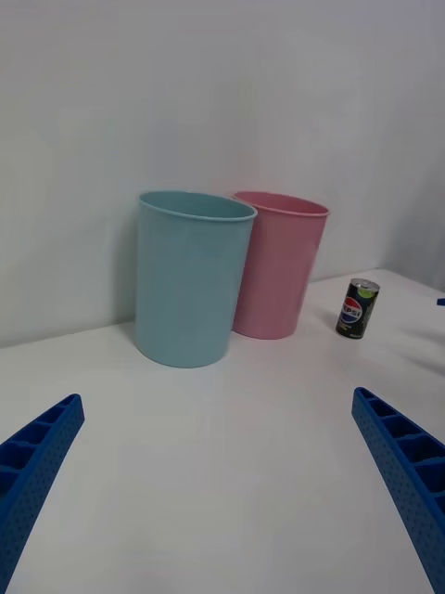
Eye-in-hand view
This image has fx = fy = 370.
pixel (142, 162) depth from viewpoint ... 53 cm
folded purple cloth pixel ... no folded purple cloth in this image
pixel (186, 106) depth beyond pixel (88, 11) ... 11 cm
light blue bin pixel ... (190, 277)
